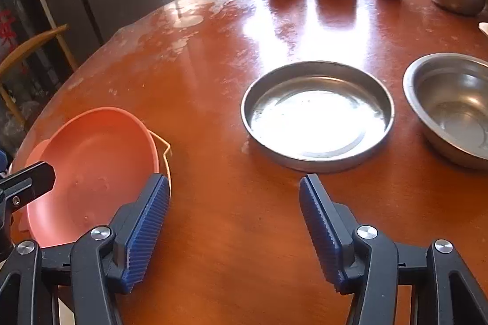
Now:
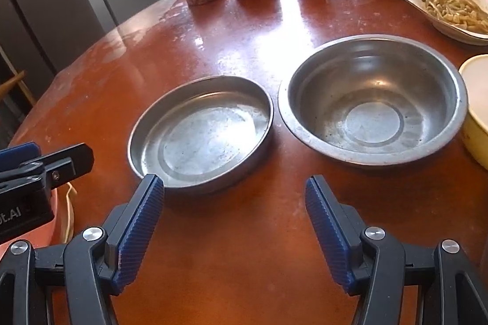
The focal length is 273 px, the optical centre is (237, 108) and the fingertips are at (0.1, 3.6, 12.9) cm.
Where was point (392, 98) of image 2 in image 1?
[476, 114]
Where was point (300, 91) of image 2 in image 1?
[416, 90]
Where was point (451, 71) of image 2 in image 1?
out of view
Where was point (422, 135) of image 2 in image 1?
out of view
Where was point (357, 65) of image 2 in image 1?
[457, 80]
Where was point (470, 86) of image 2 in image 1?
out of view
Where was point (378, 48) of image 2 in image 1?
[476, 70]
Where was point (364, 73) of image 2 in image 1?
[462, 88]
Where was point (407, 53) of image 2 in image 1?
out of view
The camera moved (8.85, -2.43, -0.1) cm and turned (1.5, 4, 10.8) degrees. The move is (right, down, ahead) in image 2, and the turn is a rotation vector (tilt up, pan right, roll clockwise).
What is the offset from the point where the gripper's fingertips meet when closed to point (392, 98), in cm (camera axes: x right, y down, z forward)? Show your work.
In image 1: (476, 114)
Lens distortion: too large to triangulate
Estimated depth ~ 21.3 cm
Right of the camera ~ 13.7 cm
Down from the camera ~ -0.8 cm
Offset = (right, down, depth) - fingertips = (13.7, -0.8, 21.3) - (0.1, 3.6, 12.9) = (13.6, -4.4, 8.4) cm
Between the fingers? no
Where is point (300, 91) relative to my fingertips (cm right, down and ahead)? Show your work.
In image 1: (416, 90)
Lens distortion: too large to triangulate
Estimated depth ~ 21.7 cm
Right of the camera = (x - centre x) * depth / focal length = (300 - 237) * 21.7 / 273 = 5.0 cm
Down from the camera = (y - centre y) * depth / focal length = (91 - 108) * 21.7 / 273 = -1.4 cm
Offset = (right, down, depth) - fingertips = (5.0, -1.4, 21.7) - (0.1, 3.6, 12.9) = (4.9, -5.0, 8.8) cm
Between the fingers? no
